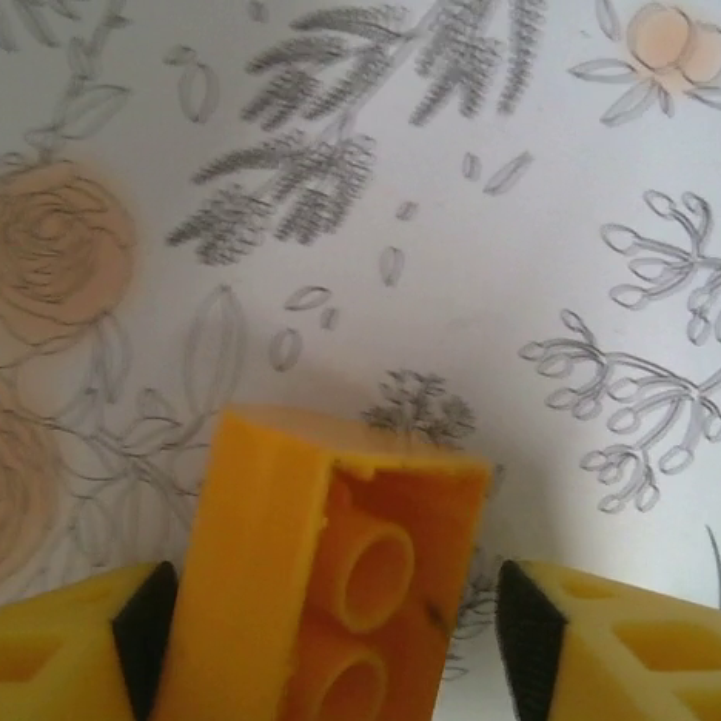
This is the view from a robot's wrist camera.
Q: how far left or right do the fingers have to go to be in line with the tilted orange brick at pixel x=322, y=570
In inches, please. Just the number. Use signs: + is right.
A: -0.1
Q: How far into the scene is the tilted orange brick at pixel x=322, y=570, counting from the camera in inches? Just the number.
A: 2.7
